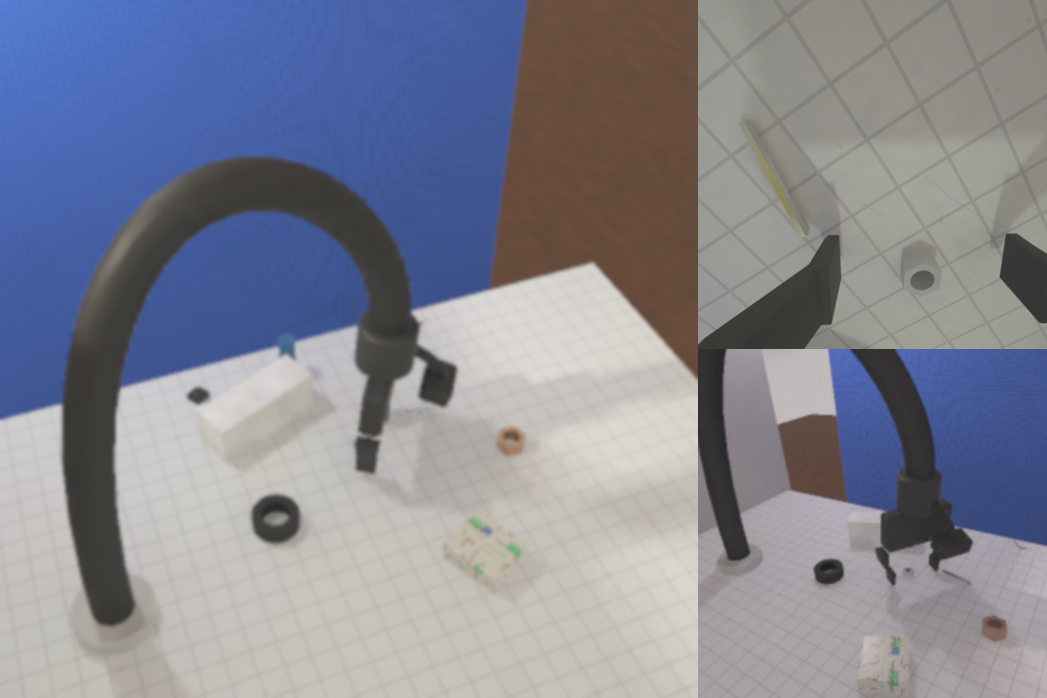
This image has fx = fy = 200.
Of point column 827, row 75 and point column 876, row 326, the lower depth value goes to point column 827, row 75.
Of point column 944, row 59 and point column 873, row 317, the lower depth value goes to point column 944, row 59.
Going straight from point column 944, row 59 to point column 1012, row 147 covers 2.1 in.
